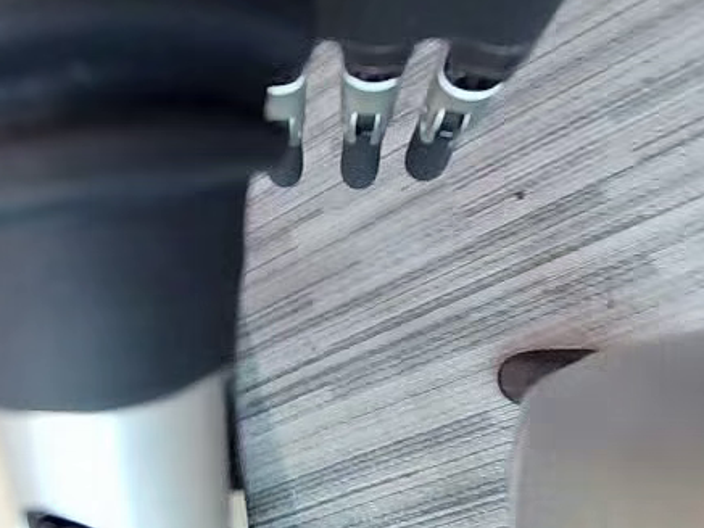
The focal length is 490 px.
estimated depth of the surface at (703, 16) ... 613 millimetres
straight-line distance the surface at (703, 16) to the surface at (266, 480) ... 749 millimetres
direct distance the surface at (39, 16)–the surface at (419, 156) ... 155 millimetres
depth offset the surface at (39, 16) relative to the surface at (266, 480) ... -581 millimetres
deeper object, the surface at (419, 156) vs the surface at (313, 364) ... the surface at (313, 364)
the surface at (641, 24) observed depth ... 634 millimetres
